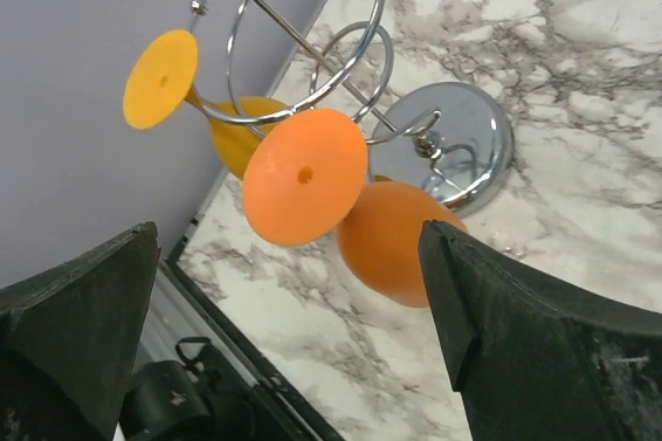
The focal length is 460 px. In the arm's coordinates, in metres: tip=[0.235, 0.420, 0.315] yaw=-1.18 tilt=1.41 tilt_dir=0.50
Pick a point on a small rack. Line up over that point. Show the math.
Small rack: at (452, 136)
Spot straight below the gripper: (517, 345)
Error right in the picture: about -0.012 m
Error up in the picture: about 0.190 m
Picture right, in the arm's axes = (cos(yaw), sin(yaw)) = (cos(-1.18), sin(-1.18)) = (0.381, -0.925)
Picture up, in the arm's axes = (-sin(yaw), cos(yaw)) = (0.925, 0.381)
Move = error right * picture right + error up * picture up = -0.012 * (0.381, -0.925) + 0.190 * (0.925, 0.381) = (0.171, 0.083) m
Goal = tip + move = (0.235, 0.420) + (0.171, 0.083) = (0.406, 0.503) m
Distance to move = sqrt(0.171^2 + 0.083^2) = 0.190 m
Lined up to begin with (within 0.02 m)? 0.190 >= 0.02, so no
